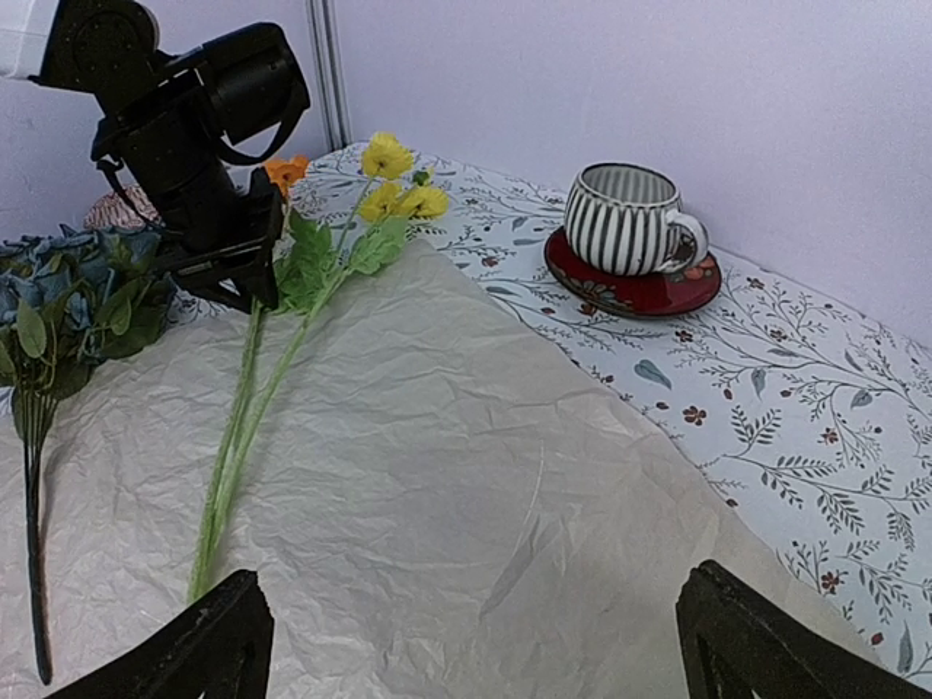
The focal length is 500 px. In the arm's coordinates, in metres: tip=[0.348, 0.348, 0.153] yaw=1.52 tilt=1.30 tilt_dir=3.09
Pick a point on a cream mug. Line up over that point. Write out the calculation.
Cream mug: pixel (626, 224)
Going straight down, the gripper lands at: (487, 697)
Gap right in the picture ≈ 0.120 m
Gap up in the picture ≈ 0.293 m
Picture right, in the arm's axes = (cos(yaw), sin(yaw)) = (cos(1.52), sin(1.52)) = (0.051, 0.999)
Picture up, in the arm's axes = (-sin(yaw), cos(yaw)) = (-0.999, 0.051)
Move = gap right · picture right + gap up · picture up = 0.120 · (0.051, 0.999) + 0.293 · (-0.999, 0.051) = (-0.287, 0.135) m
Goal = tip + move = (0.348, 0.348) + (-0.287, 0.135) = (0.061, 0.483) m
Length of the move = √((-0.287)² + 0.135²) = 0.317 m
Lined up already (within 0.02 m)? 0.317 ≥ 0.02, so no
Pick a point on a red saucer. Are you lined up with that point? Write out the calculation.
Red saucer: pixel (651, 294)
Going straight down, the gripper lands at: (487, 697)
Gap right in the picture ≈ 0.146 m
Gap up in the picture ≈ 0.282 m
Picture right, in the arm's axes = (cos(yaw), sin(yaw)) = (cos(1.52), sin(1.52)) = (0.051, 0.999)
Picture up, in the arm's axes = (-sin(yaw), cos(yaw)) = (-0.999, 0.051)
Move = gap right · picture right + gap up · picture up = 0.146 · (0.051, 0.999) + 0.282 · (-0.999, 0.051) = (-0.274, 0.160) m
Goal = tip + move = (0.348, 0.348) + (-0.274, 0.160) = (0.074, 0.508) m
Length of the move = √((-0.274)² + 0.160²) = 0.317 m
Lined up (within 0.02 m)? 0.317 ≥ 0.02, so no
